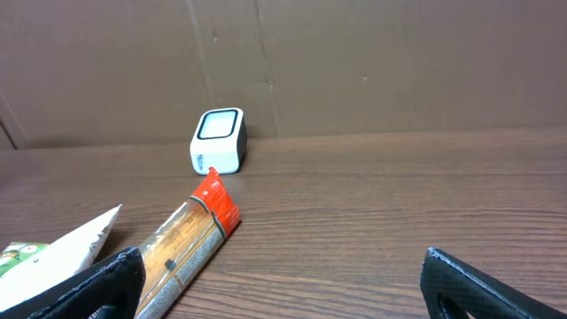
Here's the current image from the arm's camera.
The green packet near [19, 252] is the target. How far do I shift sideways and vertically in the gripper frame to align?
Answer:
32.8 cm to the left / 18.3 cm down
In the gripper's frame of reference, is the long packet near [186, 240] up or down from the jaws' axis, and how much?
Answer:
13.6 cm down
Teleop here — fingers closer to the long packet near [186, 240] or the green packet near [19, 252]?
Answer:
the long packet
